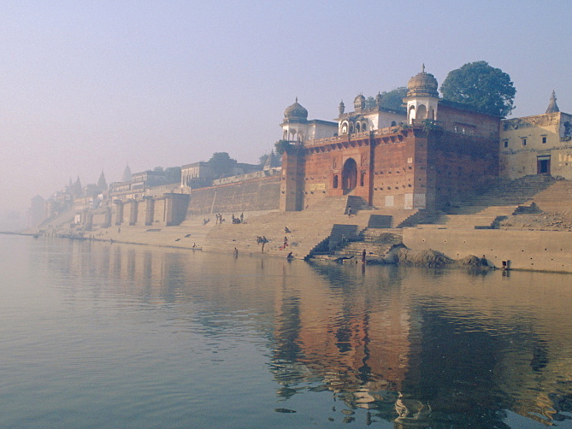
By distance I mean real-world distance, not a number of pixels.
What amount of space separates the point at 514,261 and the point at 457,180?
14.8 metres

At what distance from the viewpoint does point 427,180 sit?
41477 mm

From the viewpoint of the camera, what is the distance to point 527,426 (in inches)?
294

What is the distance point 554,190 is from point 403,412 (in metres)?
33.8

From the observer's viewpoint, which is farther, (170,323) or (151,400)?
(170,323)

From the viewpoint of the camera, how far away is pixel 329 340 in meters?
12.3

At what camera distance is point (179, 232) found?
61.3 metres

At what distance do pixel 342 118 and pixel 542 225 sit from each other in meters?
23.2

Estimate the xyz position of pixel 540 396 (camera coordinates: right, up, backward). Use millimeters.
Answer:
(3610, -2587, -8618)

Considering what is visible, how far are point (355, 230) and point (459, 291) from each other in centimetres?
1741

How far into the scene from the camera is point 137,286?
71.7 feet

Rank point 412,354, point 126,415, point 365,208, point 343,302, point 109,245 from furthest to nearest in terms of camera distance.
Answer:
point 109,245
point 365,208
point 343,302
point 412,354
point 126,415

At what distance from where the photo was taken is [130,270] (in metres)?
29.0

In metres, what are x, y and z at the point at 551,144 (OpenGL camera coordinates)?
(18.24, 4.79, -41.71)

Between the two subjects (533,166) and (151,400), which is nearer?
(151,400)

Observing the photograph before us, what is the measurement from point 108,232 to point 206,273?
5367 centimetres

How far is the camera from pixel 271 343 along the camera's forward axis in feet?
39.6

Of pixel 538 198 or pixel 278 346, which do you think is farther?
pixel 538 198

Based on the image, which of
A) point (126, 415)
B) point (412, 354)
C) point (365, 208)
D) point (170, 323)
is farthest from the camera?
point (365, 208)

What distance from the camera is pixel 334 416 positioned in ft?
25.5

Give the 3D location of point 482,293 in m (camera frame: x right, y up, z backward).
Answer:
(6.46, -2.60, -20.03)

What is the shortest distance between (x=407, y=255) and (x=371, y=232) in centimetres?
454

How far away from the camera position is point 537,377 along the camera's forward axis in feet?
31.5
